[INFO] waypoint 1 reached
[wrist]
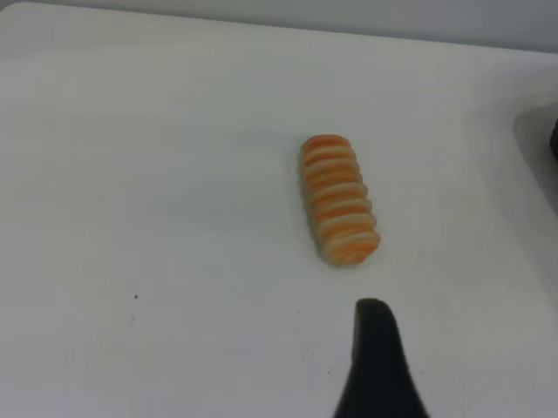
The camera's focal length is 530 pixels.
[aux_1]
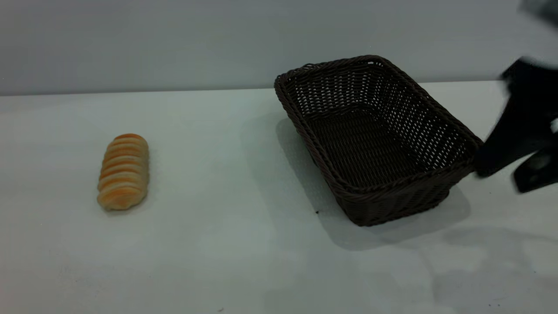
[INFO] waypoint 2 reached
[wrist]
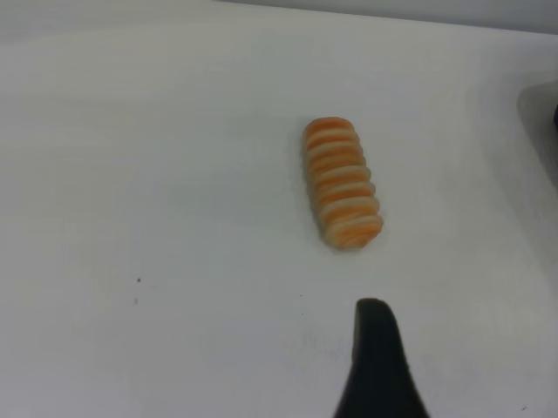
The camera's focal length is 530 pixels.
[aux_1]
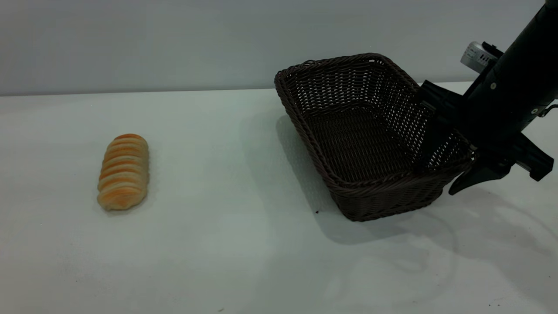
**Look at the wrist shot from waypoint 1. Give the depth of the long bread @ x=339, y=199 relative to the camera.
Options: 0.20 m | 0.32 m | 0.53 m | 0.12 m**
0.53 m

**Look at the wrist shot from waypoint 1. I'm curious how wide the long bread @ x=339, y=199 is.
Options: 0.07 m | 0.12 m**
0.07 m

